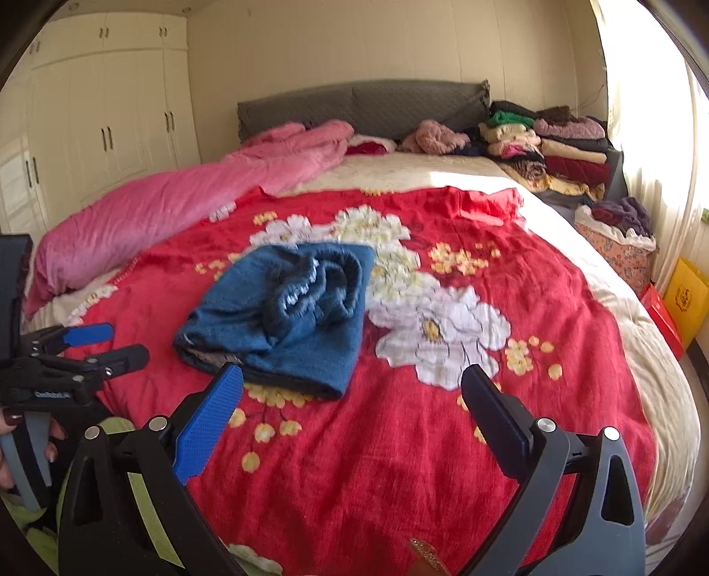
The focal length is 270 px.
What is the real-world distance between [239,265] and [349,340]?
17.7cm

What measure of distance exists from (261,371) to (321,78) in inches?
99.93

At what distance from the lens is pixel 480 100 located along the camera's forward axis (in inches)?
60.50

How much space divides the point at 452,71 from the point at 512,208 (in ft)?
6.741

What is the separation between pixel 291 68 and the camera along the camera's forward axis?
5.935 ft

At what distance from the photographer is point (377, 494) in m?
0.146

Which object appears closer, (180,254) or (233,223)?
(180,254)

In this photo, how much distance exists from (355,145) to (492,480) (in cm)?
189.4

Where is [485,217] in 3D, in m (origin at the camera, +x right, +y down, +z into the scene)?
(0.282, -0.156, 0.509)

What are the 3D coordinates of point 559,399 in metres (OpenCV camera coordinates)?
(0.179, 0.094, 0.170)

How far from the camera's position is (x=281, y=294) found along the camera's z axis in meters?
0.231

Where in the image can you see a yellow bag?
(687,297)

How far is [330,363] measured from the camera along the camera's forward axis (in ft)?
0.729

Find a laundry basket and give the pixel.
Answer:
(621, 239)

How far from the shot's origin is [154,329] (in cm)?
29.2

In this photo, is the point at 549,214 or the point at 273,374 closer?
the point at 273,374

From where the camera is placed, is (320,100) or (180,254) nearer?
(180,254)

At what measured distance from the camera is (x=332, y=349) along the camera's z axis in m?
0.236

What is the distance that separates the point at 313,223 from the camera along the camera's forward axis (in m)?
0.520
